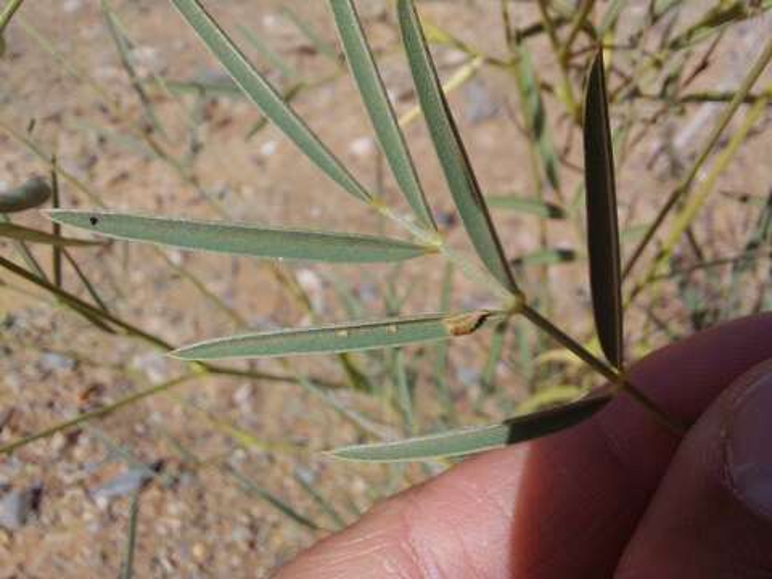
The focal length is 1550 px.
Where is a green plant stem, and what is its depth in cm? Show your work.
Location: (698, 198)
Edges: (626, 306), (764, 98)
Apparent span = √((764 - 626)² + (306 - 98)²) = 250 px
Actual span ≈ 4.4 cm
Depth = focal length · actual span / apparent span = 1550 · 4.4 / 250 = 27.3 cm
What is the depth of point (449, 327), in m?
0.200
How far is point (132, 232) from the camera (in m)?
0.194
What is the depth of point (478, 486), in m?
0.324
